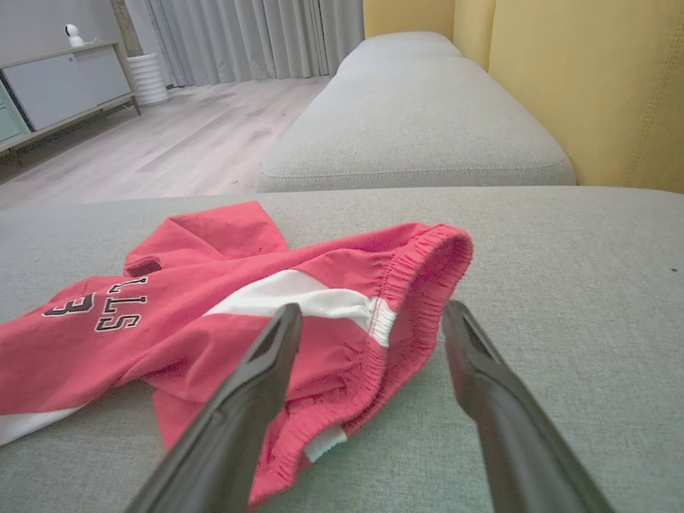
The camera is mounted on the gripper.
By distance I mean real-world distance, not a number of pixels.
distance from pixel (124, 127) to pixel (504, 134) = 283 centimetres
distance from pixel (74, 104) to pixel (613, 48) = 287 centimetres
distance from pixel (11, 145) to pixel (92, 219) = 218 centimetres
